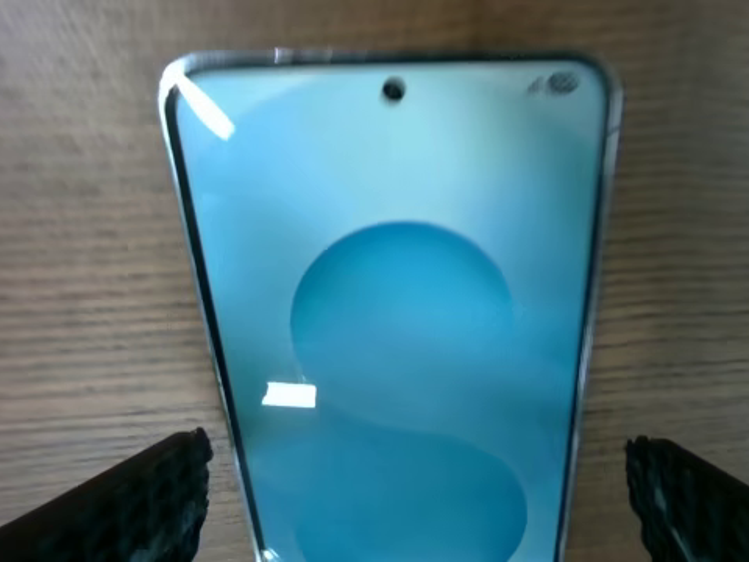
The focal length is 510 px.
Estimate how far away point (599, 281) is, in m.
0.101
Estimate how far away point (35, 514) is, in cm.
6.3
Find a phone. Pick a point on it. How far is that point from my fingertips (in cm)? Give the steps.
Where the fingertips would meet: pixel (423, 461), depth ≈ 9.5 cm
Phone: pixel (390, 178), depth ≈ 8.3 cm
Ahead = object depth − fingertip depth = 8.3 − 9.5 = -1.2 cm
Right of the fingertips ≈ -0.5 cm
Down from the fingertips ≈ -5.1 cm
Total distance = √(ahead² + right² + down²) = √((-1.2)² + (-0.5)² + (-5.1)²) = 5.3 cm
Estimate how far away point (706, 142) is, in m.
0.093
